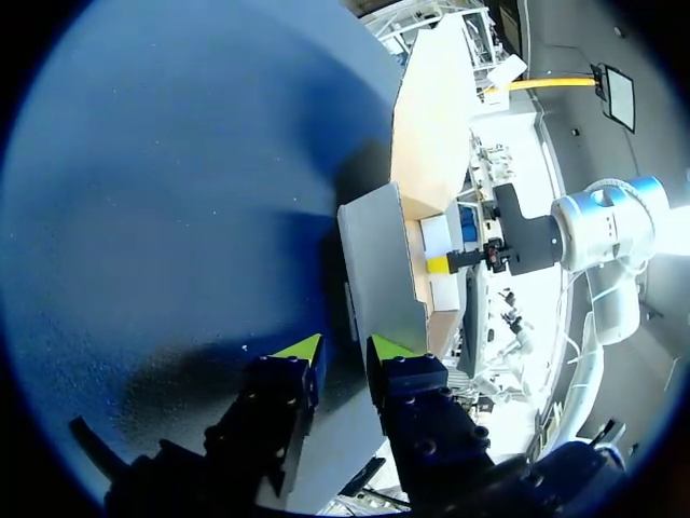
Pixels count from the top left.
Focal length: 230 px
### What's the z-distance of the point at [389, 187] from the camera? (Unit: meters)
~0.114 meters.

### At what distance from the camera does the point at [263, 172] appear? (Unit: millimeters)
~110 millimeters.

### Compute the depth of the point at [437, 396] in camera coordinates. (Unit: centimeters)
~6.4 centimeters.

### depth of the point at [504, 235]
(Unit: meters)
~0.220 meters.

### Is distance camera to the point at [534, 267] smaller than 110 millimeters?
No.

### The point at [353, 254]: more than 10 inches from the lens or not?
No.

